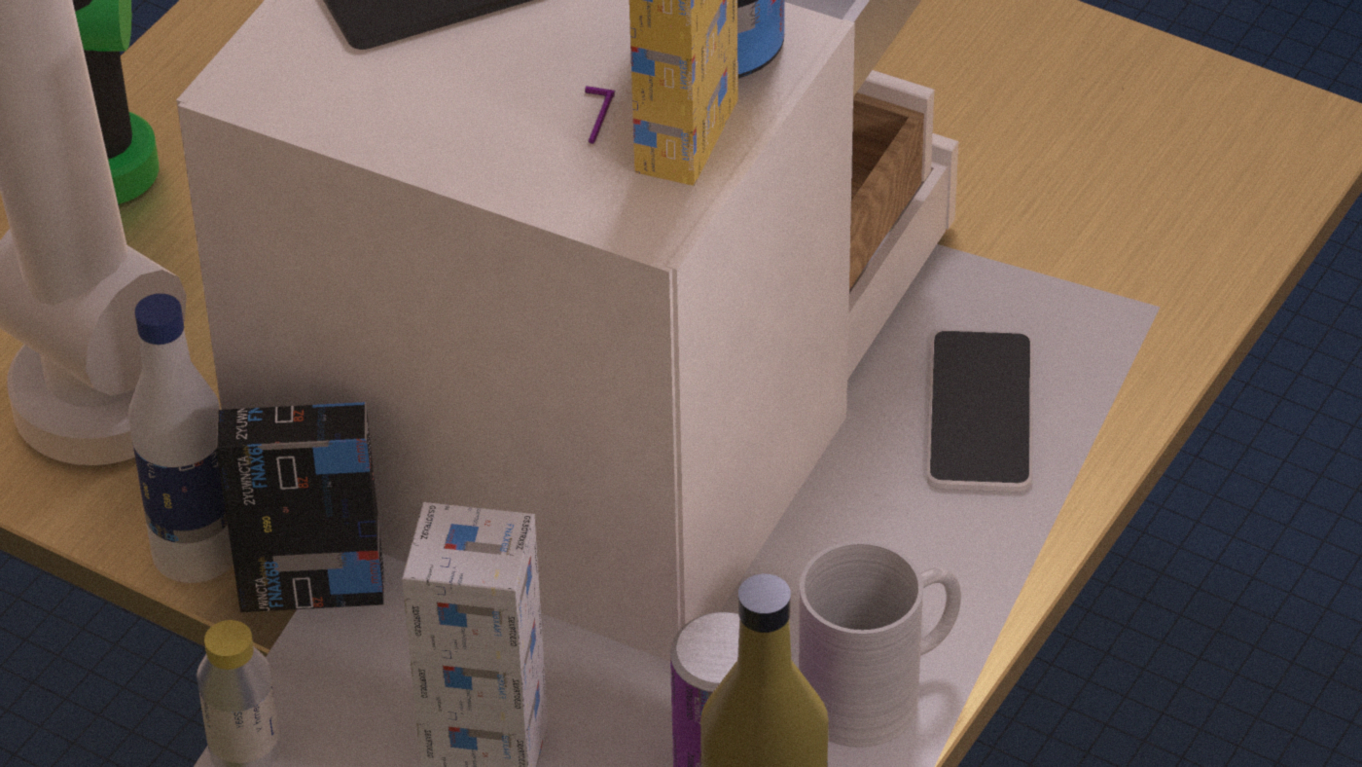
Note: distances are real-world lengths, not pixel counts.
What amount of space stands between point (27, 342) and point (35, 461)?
0.095 metres

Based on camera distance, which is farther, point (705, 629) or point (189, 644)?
point (189, 644)

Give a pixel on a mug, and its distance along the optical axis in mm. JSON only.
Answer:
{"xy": [868, 638], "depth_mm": 2464}

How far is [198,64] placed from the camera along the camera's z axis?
3.026 metres

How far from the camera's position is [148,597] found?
2646mm

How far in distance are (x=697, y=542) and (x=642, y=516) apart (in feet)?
0.163

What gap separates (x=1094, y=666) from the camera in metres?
3.372

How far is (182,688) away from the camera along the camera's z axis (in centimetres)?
337.0

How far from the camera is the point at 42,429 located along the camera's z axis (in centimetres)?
271.2

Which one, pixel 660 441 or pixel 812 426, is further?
pixel 812 426

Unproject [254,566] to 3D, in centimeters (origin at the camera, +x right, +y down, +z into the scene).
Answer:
(-28.4, 12.1, 259.8)

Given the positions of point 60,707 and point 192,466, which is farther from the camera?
point 60,707

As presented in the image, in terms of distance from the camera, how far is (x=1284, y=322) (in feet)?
12.012

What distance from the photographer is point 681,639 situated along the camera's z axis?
244.8cm

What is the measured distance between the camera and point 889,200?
107.15 inches

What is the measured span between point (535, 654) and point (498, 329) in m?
0.210

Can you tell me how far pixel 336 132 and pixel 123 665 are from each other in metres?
1.078

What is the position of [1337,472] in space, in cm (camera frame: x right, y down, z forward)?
(59.3, 8.0, 352.6)
